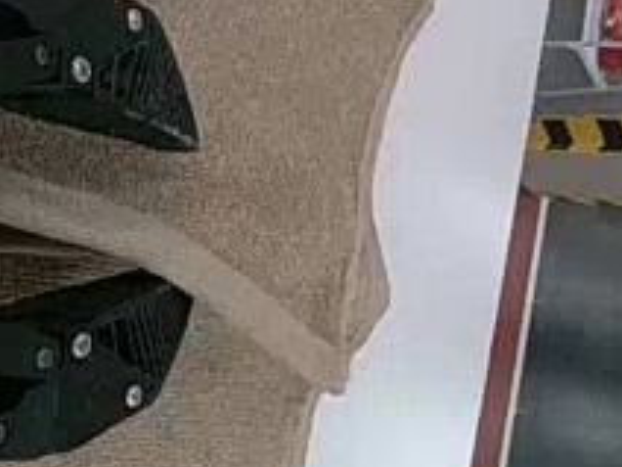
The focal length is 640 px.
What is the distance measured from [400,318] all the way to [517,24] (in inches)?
10.01

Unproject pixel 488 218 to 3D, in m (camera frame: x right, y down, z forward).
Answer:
(0.131, -0.011, 0.456)

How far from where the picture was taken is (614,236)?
169.82 inches

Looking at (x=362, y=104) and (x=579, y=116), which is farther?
(x=579, y=116)

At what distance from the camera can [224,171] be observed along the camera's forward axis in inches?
9.81

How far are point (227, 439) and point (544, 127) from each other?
2074 mm

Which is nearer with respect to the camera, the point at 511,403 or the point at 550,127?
the point at 550,127

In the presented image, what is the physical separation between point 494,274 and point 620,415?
5.19 metres

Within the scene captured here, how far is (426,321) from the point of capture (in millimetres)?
401

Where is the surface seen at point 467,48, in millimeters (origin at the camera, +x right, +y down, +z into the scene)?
(105, -124, 410)

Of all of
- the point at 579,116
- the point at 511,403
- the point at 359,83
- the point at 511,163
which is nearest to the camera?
the point at 359,83

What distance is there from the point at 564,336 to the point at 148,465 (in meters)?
3.66

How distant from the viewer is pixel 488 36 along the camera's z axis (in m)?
0.43

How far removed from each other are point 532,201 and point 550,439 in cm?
146.9

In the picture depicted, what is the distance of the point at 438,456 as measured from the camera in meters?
0.43

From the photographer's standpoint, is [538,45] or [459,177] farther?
[538,45]

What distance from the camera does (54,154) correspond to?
205 mm

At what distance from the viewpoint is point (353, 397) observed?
34.7cm

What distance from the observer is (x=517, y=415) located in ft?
9.92

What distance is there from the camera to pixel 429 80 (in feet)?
1.23

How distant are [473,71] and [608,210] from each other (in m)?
4.15

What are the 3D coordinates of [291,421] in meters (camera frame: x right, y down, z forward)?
(-0.007, 0.081, 0.284)

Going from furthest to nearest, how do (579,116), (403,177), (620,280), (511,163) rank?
(620,280)
(579,116)
(511,163)
(403,177)
